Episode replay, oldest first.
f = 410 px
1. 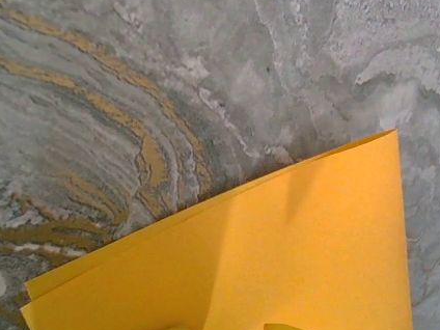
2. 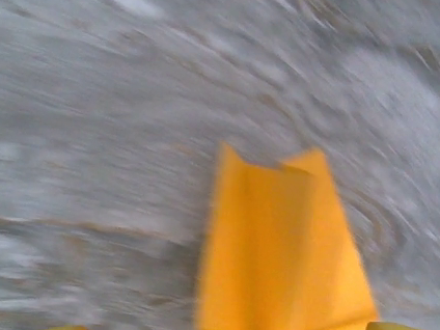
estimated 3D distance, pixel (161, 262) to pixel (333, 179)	11.3 cm
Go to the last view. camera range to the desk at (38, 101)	22.7 cm
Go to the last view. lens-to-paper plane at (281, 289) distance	21.3 cm
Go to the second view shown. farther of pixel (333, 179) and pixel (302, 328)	pixel (333, 179)
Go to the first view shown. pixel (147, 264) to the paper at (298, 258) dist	4.6 cm
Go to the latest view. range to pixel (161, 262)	21.8 cm
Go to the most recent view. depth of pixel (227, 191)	23.2 cm
